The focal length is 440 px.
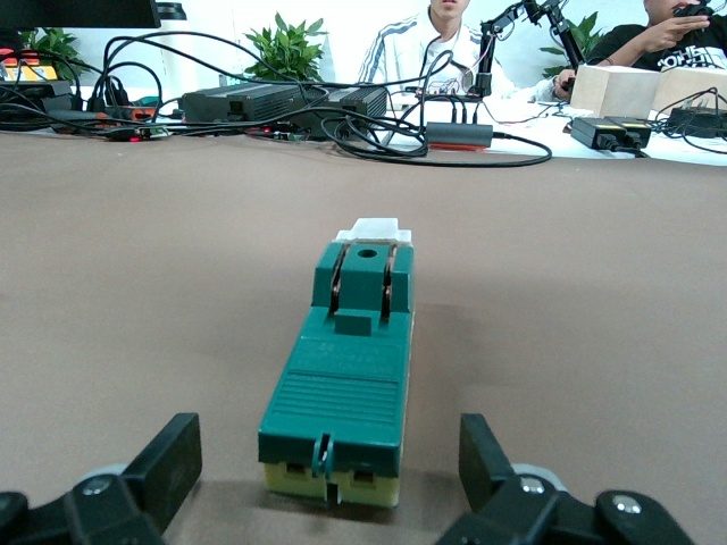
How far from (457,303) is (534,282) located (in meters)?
0.059

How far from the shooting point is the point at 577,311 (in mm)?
244

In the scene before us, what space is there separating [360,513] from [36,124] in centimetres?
80.4

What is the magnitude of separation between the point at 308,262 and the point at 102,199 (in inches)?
9.45

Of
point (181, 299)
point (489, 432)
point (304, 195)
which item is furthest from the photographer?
point (304, 195)

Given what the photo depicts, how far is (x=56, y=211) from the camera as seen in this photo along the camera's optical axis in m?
0.375

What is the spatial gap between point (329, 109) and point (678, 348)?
0.520 m

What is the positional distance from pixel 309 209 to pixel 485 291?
0.605 feet

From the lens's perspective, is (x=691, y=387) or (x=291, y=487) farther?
(x=691, y=387)

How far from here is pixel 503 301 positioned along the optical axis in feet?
0.832

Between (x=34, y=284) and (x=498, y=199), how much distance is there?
36.8cm

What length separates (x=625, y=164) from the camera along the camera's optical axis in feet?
1.769

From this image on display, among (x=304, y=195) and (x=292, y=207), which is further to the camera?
(x=304, y=195)

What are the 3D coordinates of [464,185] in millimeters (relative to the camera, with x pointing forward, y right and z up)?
(452, 100, 94)

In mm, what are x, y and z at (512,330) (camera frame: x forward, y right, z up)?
(228, 76, -28)

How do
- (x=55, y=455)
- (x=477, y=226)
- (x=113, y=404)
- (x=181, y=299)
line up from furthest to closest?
(x=477, y=226)
(x=181, y=299)
(x=113, y=404)
(x=55, y=455)

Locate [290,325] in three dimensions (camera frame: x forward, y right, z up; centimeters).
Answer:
(23.1, -4.0, -2.5)

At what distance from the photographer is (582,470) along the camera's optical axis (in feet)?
0.505

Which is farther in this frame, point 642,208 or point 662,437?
point 642,208

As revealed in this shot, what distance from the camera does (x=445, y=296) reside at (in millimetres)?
258

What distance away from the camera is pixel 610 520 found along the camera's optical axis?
92mm

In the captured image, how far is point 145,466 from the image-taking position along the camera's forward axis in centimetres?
11.6

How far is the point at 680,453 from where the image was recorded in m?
0.161
